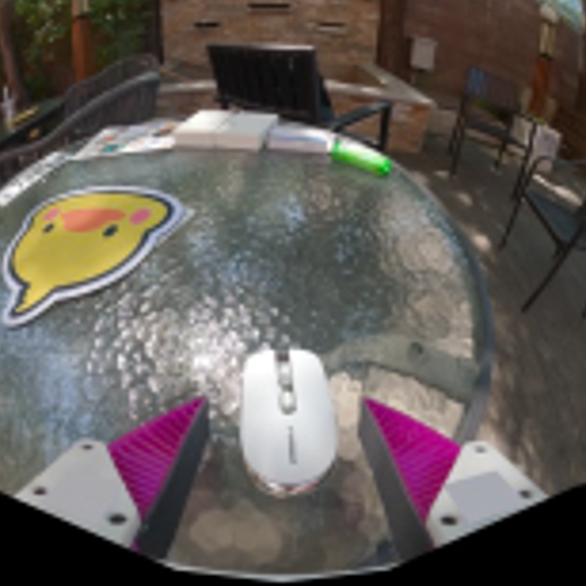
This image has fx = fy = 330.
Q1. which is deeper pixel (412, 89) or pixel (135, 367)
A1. pixel (412, 89)

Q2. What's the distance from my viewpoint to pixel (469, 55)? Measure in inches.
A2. 122.9

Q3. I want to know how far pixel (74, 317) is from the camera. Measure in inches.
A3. 9.8

